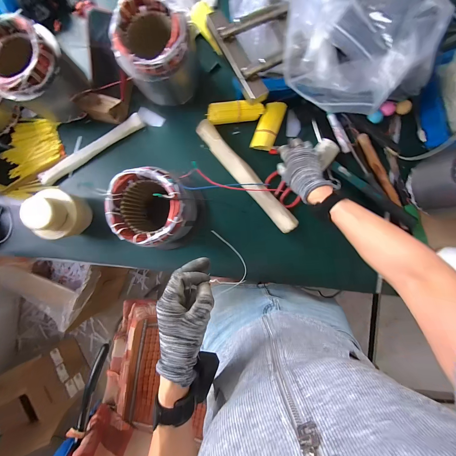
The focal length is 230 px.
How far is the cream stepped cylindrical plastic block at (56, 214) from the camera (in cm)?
54.0
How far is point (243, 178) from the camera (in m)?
0.543
